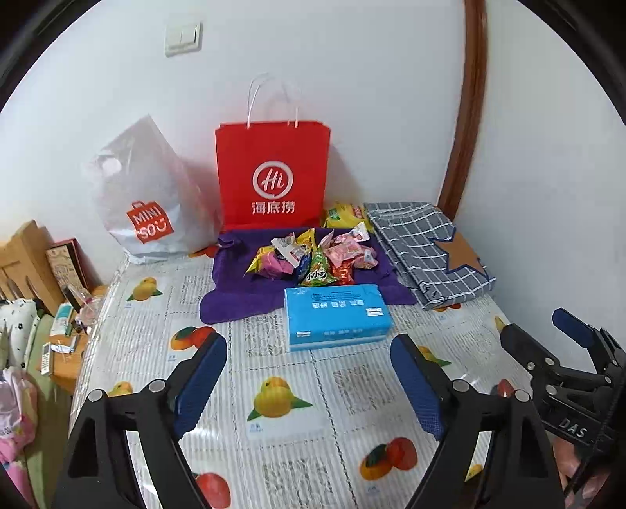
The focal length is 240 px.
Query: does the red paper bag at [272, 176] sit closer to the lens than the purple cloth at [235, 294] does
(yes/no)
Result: No.
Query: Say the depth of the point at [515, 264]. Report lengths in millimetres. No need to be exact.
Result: It's 481 mm away.
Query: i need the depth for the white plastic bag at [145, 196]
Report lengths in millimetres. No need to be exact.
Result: The white plastic bag at [145, 196] sits about 366 mm away.
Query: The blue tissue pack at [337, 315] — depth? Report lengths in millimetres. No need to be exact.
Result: Its depth is about 338 mm.
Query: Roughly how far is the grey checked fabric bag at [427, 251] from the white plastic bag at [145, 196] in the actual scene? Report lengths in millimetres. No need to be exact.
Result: 639 mm
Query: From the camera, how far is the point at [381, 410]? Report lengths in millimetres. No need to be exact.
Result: Estimated at 282 mm.
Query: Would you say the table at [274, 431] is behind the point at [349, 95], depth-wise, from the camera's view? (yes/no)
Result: No.
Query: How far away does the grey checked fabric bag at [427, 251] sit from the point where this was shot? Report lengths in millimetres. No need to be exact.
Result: The depth is 545 mm.
